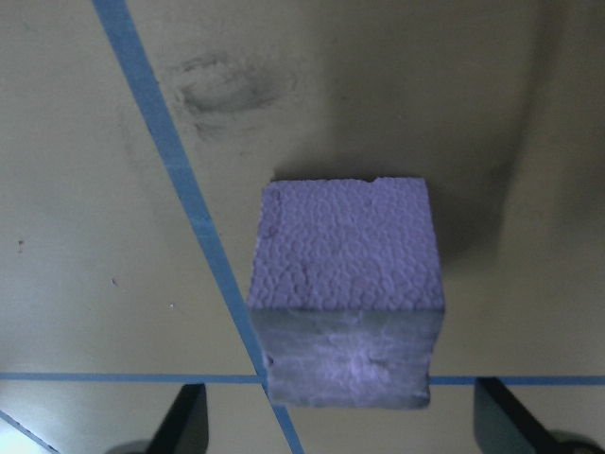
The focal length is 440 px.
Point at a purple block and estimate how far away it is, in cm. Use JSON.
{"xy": [344, 293], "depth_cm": 12.6}
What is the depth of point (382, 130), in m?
0.149
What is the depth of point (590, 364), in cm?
23.4
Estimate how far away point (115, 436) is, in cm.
37.7
